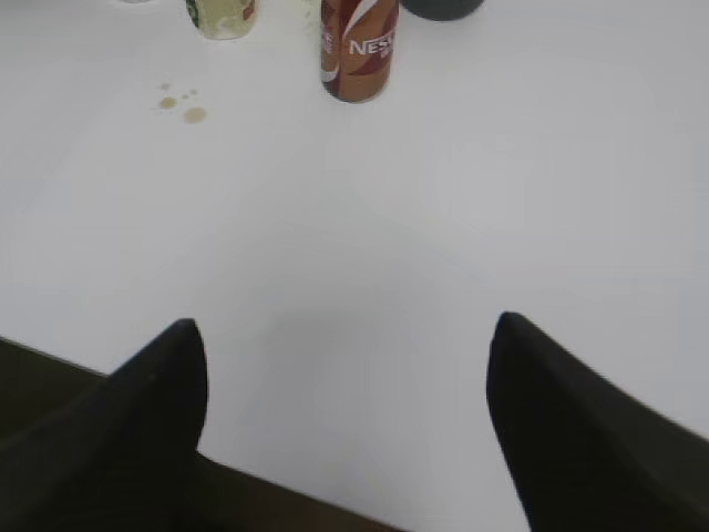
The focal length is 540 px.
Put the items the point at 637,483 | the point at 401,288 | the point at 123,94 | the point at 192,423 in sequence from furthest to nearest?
the point at 123,94 → the point at 401,288 → the point at 192,423 → the point at 637,483

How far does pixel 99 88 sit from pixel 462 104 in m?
0.289

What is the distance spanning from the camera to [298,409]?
1.062 ft

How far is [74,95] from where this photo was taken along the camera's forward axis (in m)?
0.429

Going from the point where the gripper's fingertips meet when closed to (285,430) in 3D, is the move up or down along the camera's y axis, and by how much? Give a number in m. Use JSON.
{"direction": "down", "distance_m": 0.082}

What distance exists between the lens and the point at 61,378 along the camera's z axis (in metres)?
0.328

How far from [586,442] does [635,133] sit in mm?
417

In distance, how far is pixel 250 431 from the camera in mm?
317

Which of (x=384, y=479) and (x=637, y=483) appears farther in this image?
(x=384, y=479)

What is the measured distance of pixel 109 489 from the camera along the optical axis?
75mm

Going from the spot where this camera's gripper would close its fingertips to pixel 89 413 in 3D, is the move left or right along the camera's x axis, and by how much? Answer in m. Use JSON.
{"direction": "left", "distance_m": 0.039}

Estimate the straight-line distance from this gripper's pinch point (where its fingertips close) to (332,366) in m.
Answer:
0.221

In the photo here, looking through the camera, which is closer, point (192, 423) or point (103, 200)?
point (192, 423)

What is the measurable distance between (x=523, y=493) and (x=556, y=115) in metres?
0.388

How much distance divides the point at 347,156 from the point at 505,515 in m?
0.258

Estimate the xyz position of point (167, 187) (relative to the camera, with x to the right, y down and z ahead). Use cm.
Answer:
(-13.6, -4.2, 39.2)

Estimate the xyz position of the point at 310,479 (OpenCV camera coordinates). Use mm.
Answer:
(-26, 131, 307)

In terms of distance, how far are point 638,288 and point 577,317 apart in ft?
0.165

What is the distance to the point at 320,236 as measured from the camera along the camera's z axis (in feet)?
1.241

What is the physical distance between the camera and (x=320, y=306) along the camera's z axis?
354 millimetres

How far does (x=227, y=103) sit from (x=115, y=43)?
0.381ft

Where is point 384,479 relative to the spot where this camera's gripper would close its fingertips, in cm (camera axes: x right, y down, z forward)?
(1.7, 10.6, 18.7)

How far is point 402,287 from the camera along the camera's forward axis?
14.27 inches

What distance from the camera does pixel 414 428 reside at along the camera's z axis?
32.1cm

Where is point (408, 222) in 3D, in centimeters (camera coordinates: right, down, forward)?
(3.6, -1.7, 38.6)

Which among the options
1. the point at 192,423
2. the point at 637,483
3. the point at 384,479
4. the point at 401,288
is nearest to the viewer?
the point at 637,483

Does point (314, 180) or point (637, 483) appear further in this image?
point (314, 180)
